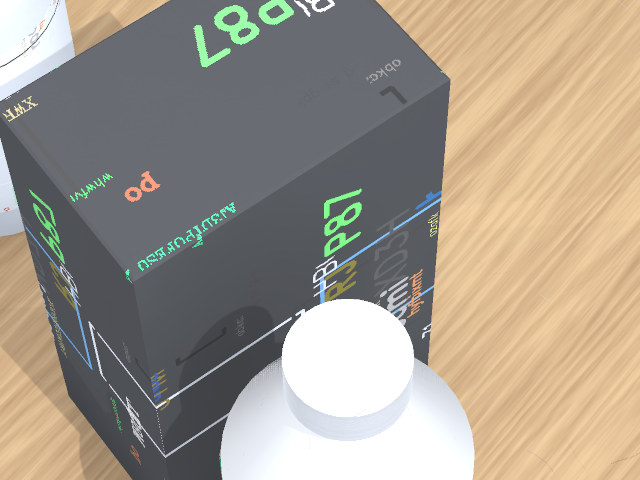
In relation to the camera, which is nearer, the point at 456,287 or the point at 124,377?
the point at 124,377

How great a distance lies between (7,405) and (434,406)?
0.20 metres

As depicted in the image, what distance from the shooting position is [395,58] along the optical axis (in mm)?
515

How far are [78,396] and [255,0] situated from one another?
0.552ft

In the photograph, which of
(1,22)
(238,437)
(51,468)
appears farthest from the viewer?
(51,468)

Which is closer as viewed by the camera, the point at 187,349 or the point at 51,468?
the point at 187,349

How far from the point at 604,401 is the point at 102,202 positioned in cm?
22.0

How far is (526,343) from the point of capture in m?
0.66

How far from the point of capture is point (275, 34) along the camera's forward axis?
0.52m

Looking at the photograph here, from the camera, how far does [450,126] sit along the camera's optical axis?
0.70m

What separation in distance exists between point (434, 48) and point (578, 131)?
0.06m

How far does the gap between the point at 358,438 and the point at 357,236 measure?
90 mm

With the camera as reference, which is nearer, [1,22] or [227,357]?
[227,357]

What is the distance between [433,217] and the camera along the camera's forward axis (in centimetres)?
56.8

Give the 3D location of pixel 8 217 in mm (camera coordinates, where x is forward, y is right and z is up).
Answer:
(674, -102, 7)

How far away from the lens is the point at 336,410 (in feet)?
1.51

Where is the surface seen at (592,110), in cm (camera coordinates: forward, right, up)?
(70.6, 9.4, 4.4)

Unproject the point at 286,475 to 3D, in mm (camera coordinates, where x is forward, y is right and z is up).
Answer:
(487, -8, -56)

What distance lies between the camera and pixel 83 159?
0.50 meters

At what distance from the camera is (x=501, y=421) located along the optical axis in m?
0.65

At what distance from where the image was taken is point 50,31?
0.62 meters

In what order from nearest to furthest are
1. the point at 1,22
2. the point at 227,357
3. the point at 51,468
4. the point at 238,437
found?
the point at 238,437 < the point at 227,357 < the point at 1,22 < the point at 51,468

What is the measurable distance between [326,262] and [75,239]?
0.07m
